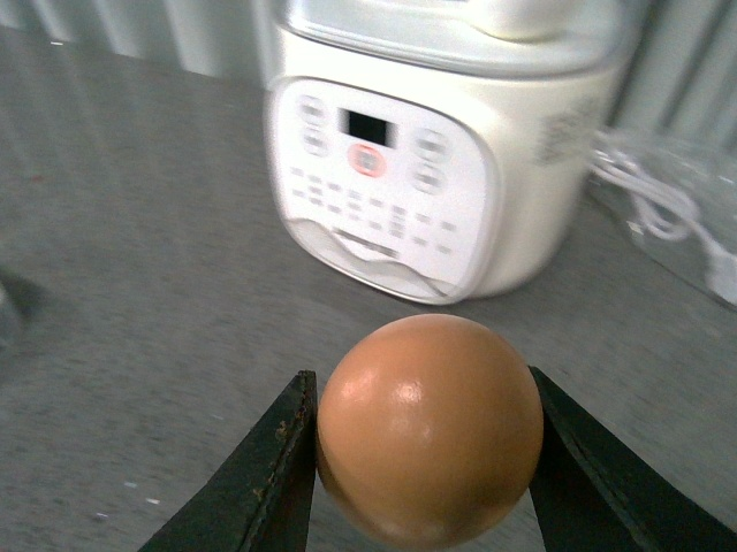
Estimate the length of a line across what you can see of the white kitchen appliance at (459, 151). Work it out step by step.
Real size ≈ 19.0 cm
Edges: (270, 151), (589, 151)
Size in pixels = 589 - 270 = 319 px
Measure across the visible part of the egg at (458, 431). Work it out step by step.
Real size ≈ 4.1 cm
Edges: (318, 431), (541, 431)
Size in pixels = 541 - 318 = 223 px
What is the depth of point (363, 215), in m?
0.280
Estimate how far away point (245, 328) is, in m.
0.315
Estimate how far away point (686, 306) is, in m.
0.333
